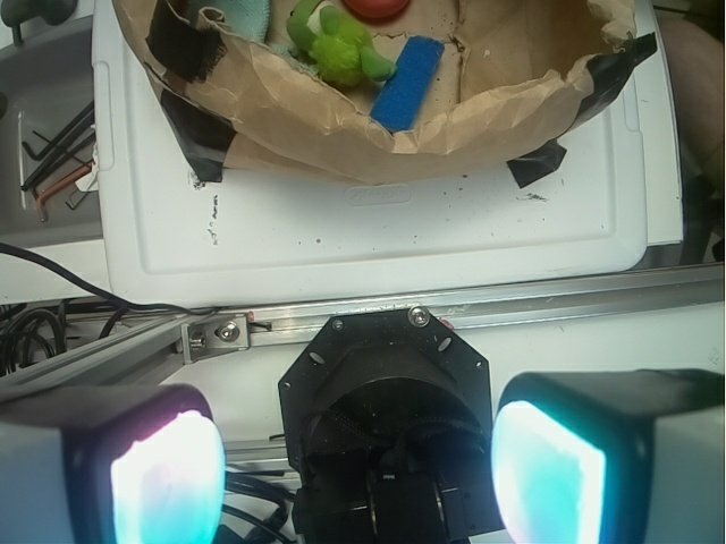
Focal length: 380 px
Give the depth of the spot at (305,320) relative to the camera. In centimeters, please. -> 28.1
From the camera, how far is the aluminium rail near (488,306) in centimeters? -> 27.8
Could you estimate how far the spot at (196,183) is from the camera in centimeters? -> 28.5
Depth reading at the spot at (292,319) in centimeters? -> 28.1
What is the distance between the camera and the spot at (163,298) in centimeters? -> 28.5
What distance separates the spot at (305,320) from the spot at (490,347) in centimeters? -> 14.2
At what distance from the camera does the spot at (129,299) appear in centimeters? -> 28.6
